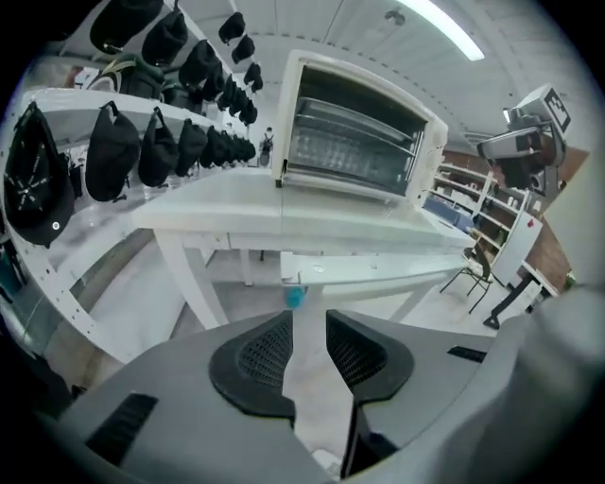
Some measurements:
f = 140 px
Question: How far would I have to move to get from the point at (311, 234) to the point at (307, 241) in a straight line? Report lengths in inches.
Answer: Around 0.5 in.

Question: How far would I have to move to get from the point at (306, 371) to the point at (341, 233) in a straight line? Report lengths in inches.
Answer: Around 31.6 in.

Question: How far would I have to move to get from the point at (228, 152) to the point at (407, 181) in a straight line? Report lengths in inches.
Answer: Around 44.3 in.

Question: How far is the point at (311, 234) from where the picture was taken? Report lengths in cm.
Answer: Depth: 19.6 cm.

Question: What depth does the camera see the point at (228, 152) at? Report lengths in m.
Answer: Roughly 0.880 m.

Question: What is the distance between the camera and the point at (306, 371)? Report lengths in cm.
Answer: Maybe 59.2 cm.

